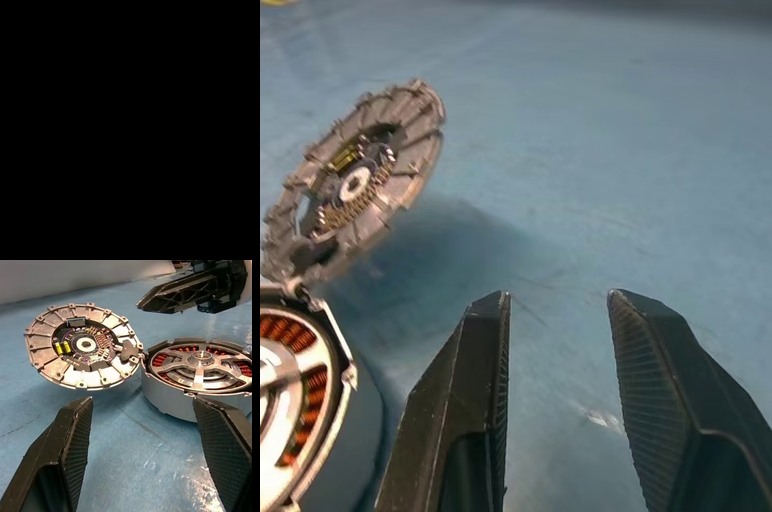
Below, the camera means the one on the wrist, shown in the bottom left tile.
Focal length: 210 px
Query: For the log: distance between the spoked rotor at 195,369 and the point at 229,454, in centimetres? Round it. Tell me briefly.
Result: The distance separating the spoked rotor at 195,369 and the point at 229,454 is roughly 10 cm.
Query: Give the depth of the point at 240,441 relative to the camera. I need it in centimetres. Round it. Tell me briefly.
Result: The point at 240,441 lies at roughly 7 cm from the camera.
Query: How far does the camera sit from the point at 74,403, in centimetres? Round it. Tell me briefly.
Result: Along the camera's viewing axis, the point at 74,403 is 9 cm out.
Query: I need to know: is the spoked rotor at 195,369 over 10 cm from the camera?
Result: Yes.
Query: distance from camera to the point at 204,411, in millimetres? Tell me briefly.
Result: In this image, the depth of the point at 204,411 is roughly 99 mm.
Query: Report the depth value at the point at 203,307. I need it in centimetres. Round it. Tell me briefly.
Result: The z-distance from the camera to the point at 203,307 is 24 cm.
